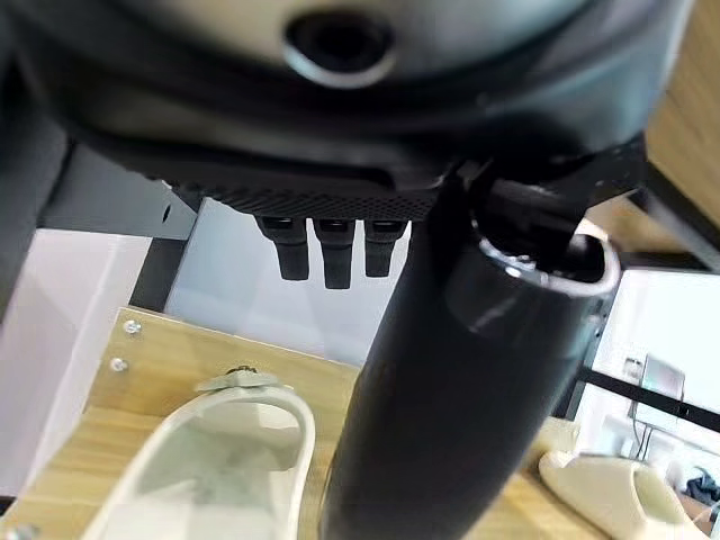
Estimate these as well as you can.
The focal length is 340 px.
> Estimate how far from the lens pixel (383, 507) is. I need it in inches.
2.9
> Estimate how far from the lens pixel (10, 224) is. I need it in inches.
2.4
> Estimate how far from the lens pixel (531, 462) is. I need it in inches.
19.5
> Estimate how far from the lens pixel (376, 434) is. I need it in inches.
2.8
> Estimate how far from the lens pixel (339, 473) is. I need it in inches.
3.3
> Estimate how far from the lens pixel (674, 64) is. I need it in inches.
8.3
